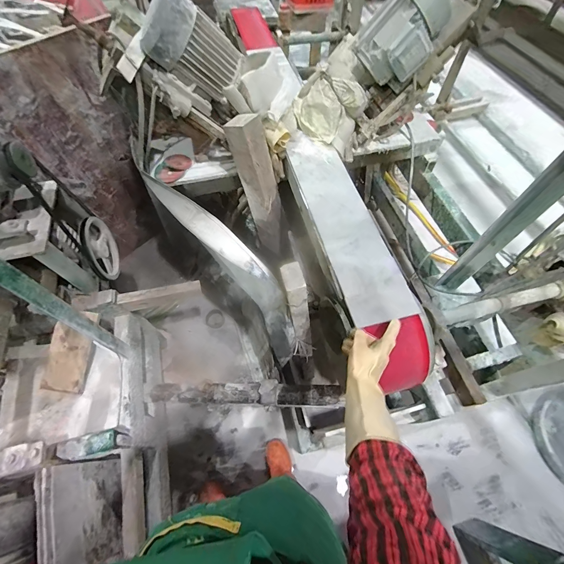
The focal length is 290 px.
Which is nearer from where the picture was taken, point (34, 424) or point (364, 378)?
point (364, 378)

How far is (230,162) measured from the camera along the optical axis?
941 mm

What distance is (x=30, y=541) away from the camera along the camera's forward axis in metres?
0.55

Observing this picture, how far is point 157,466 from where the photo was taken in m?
0.96

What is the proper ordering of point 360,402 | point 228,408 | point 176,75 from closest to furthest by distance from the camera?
1. point 360,402
2. point 176,75
3. point 228,408

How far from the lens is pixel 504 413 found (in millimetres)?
1185

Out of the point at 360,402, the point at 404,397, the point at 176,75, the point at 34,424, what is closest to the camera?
the point at 360,402

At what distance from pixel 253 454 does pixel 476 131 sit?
2620 millimetres

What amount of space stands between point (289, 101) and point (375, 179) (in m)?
1.00

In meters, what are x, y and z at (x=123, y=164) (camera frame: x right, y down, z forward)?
(-0.675, -0.499, 1.219)

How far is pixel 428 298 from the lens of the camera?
1.02m

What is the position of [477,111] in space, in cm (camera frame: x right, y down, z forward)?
(150.0, -130.8, 219.6)

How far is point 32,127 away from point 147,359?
2.817 ft

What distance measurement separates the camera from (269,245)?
3.733ft

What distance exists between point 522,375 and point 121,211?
167.2 centimetres

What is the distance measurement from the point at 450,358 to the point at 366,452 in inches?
26.63

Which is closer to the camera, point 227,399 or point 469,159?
point 227,399

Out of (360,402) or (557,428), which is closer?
(360,402)

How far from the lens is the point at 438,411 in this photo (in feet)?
2.60

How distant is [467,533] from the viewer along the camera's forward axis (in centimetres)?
62.7

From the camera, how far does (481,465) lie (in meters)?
1.13

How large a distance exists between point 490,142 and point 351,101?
6.236 feet

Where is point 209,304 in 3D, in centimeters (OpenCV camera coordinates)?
(-37.1, 11.7, 147.0)
